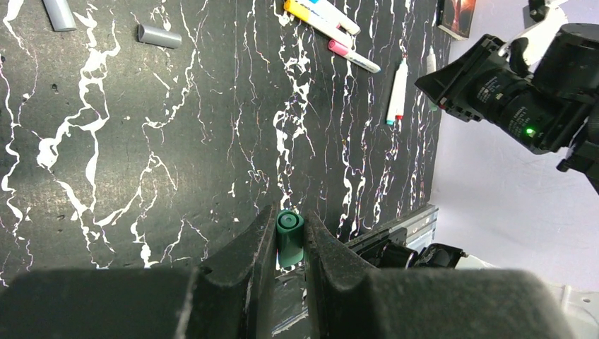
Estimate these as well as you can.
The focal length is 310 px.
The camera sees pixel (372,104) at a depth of 0.495 meters.
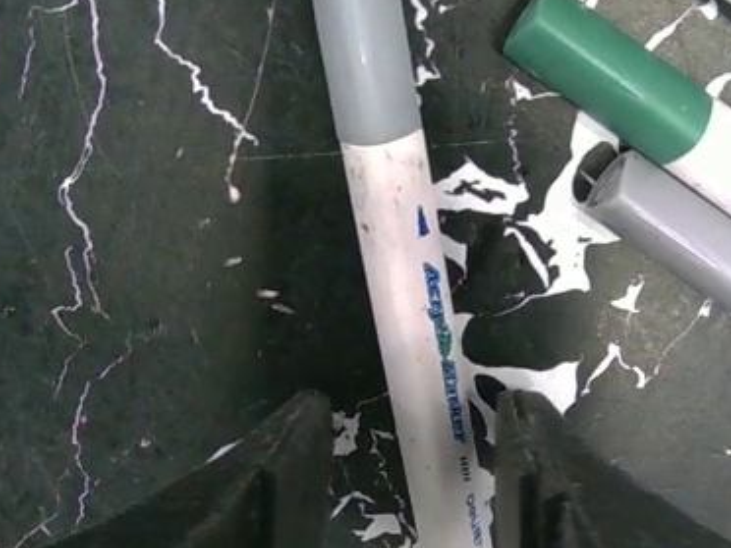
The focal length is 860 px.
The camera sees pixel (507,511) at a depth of 0.130 meters.
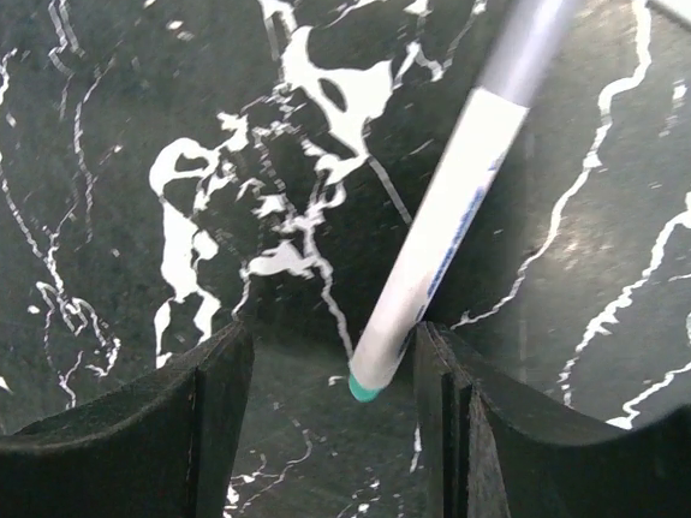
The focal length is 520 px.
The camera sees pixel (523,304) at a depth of 0.143 meters.
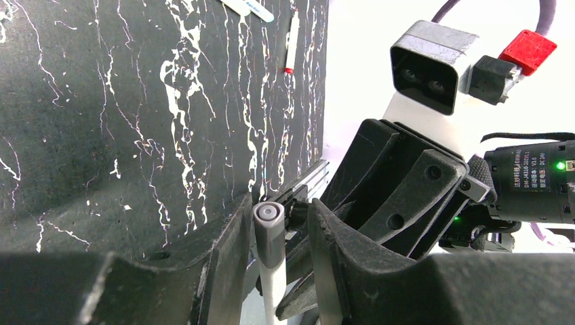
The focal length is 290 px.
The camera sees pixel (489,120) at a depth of 0.163 meters.
